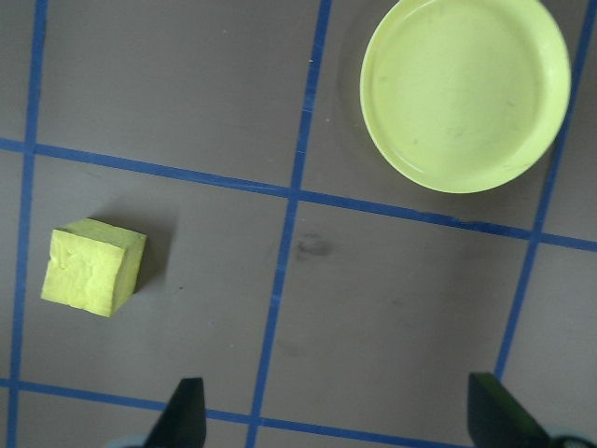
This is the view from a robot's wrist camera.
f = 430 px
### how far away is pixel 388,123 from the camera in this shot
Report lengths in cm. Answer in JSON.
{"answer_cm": 39.0}

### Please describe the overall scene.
A yellow block and a round yellow plate rest on a grey-brown surface divided by blue lines. The block is on the left and the plate is at the upper right. Dark gripper tips are visible along the bottom edge of the photo.

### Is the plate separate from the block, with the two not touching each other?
Yes, the plate and the block are not touching.

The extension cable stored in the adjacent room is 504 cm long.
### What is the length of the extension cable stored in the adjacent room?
504 cm

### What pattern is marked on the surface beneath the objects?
The surface is marked with a grid of blue lines.

